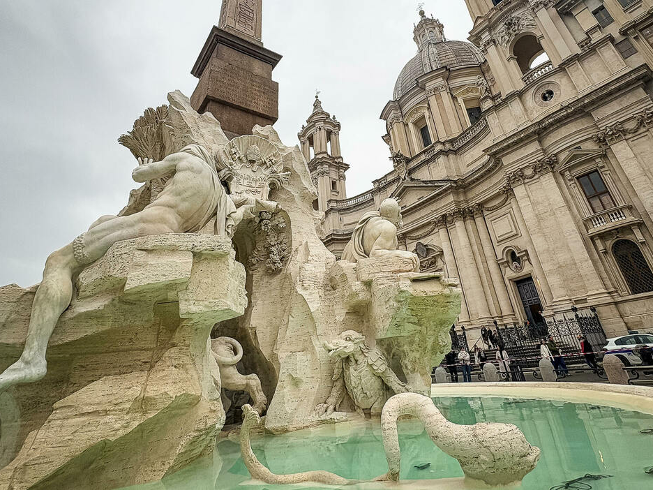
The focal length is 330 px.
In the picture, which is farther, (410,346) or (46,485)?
(410,346)

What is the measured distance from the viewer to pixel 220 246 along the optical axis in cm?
295

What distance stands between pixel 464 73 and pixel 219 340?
1173 inches

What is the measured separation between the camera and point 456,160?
2242 centimetres

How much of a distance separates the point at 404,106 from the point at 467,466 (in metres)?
30.4

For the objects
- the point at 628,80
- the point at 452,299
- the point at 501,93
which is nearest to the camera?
the point at 452,299

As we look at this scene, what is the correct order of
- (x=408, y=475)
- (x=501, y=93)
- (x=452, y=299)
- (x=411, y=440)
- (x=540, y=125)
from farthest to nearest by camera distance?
1. (x=501, y=93)
2. (x=540, y=125)
3. (x=452, y=299)
4. (x=411, y=440)
5. (x=408, y=475)

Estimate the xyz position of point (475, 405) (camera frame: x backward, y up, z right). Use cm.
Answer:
(-486, -242, 227)

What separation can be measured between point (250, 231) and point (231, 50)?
4.24 metres

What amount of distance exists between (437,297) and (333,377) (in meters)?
1.74

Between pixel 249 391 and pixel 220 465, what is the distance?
118cm

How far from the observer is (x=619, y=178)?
43.9 feet

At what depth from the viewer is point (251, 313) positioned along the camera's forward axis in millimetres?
5129

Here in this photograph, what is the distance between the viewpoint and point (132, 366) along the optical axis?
303cm

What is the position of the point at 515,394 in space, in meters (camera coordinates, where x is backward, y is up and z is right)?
(-5.09, -2.39, 3.03)

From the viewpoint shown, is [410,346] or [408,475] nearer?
[408,475]

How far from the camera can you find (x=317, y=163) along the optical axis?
30.4 meters

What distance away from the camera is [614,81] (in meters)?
13.6

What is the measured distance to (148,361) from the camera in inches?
122

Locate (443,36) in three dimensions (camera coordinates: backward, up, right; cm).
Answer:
(-3322, 2143, 1211)

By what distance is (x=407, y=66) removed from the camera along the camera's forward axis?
31.3 metres

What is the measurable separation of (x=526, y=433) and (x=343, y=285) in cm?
262

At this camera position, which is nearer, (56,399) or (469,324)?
(56,399)
